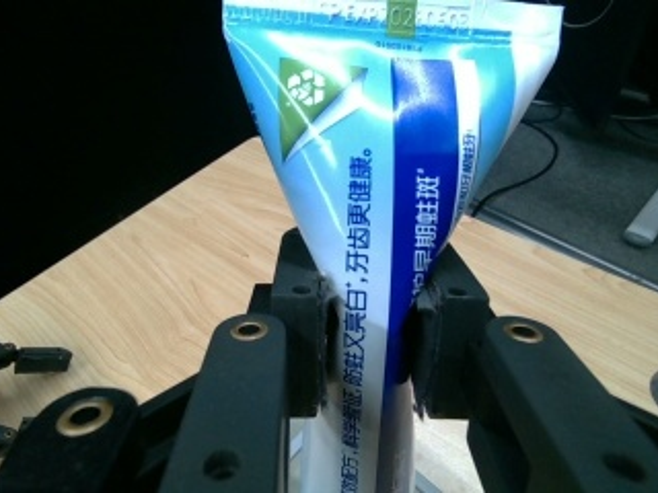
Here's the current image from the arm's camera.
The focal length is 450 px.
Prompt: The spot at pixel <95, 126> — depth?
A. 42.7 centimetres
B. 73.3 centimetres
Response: B. 73.3 centimetres

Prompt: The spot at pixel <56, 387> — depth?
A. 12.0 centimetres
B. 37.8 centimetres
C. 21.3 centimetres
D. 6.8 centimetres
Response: B. 37.8 centimetres

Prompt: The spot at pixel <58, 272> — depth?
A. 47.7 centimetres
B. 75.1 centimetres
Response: A. 47.7 centimetres

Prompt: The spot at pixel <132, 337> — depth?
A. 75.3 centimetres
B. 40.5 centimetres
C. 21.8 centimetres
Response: B. 40.5 centimetres

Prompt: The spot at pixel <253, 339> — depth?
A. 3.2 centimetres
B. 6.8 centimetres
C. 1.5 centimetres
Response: B. 6.8 centimetres

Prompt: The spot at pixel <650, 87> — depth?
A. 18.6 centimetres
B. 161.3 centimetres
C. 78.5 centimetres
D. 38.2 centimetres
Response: B. 161.3 centimetres

